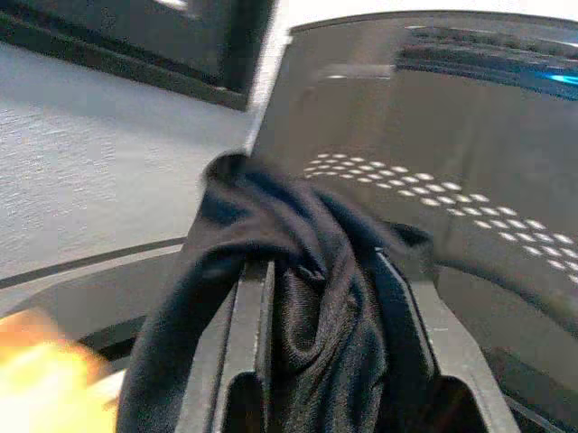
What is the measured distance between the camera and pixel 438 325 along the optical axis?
7.3 cm

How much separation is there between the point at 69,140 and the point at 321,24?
0.33m

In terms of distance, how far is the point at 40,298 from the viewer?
27.0cm

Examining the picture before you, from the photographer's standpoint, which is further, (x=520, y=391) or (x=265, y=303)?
(x=520, y=391)

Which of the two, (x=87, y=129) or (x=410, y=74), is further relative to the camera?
(x=87, y=129)

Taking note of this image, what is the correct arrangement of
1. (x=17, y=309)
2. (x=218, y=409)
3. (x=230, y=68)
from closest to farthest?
(x=218, y=409) → (x=17, y=309) → (x=230, y=68)

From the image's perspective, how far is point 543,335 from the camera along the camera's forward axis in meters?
0.27

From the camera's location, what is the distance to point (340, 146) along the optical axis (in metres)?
0.37

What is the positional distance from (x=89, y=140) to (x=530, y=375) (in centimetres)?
52.1

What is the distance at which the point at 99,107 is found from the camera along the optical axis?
1.492 feet

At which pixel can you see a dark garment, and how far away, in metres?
(298,271), 0.094 metres

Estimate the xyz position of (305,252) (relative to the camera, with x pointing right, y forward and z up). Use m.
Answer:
(0.004, 0.094, -0.010)

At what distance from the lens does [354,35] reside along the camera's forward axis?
372 mm

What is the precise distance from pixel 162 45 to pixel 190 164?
0.18m

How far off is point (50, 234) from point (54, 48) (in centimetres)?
22.6

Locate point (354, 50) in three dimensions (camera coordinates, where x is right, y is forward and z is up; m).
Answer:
(0.066, 0.370, 0.164)

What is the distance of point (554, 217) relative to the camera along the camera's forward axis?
262mm

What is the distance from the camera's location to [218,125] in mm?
595
